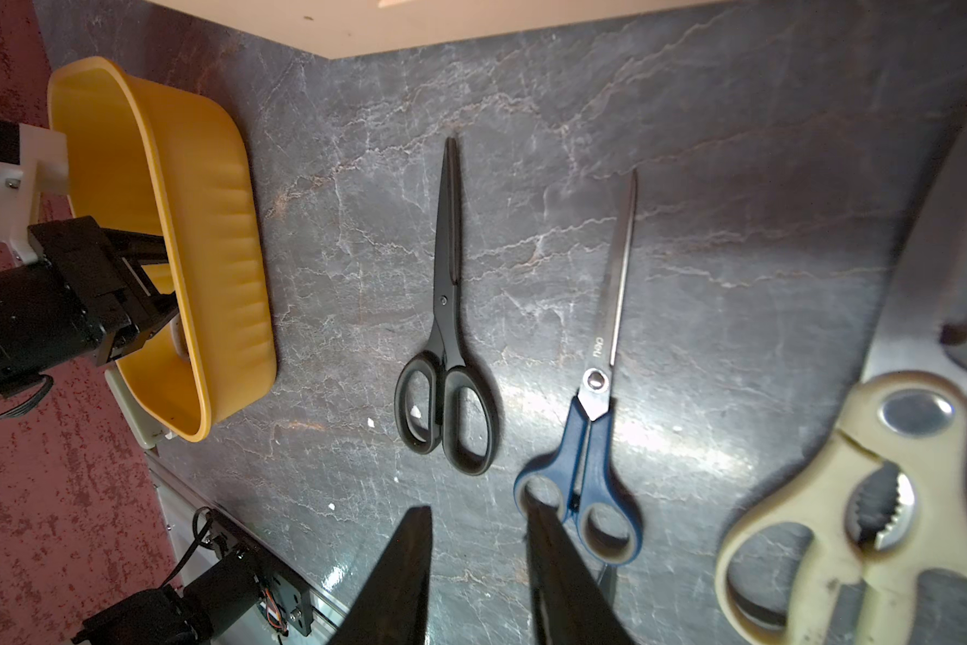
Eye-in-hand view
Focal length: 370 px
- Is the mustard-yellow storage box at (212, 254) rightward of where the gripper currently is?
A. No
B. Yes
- A.
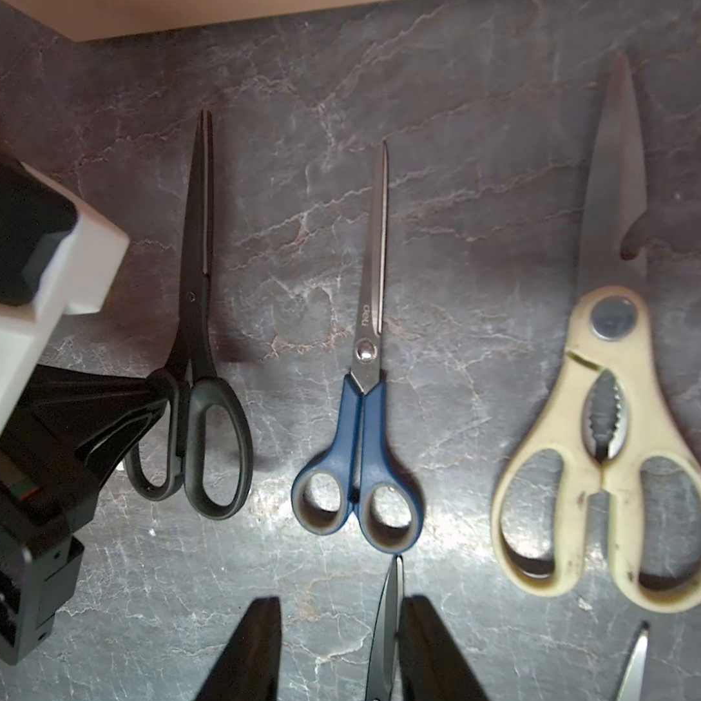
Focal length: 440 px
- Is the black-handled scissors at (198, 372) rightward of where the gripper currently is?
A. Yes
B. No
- B.
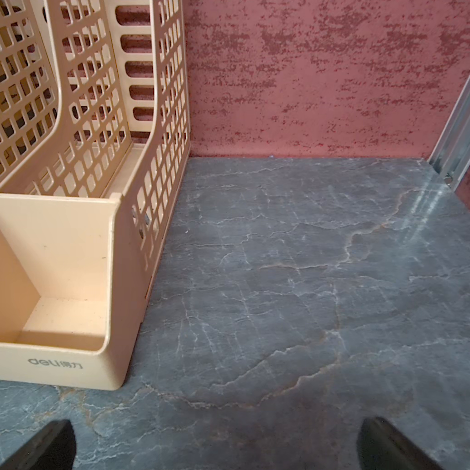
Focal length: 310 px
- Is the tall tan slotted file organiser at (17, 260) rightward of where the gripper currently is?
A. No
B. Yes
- A.
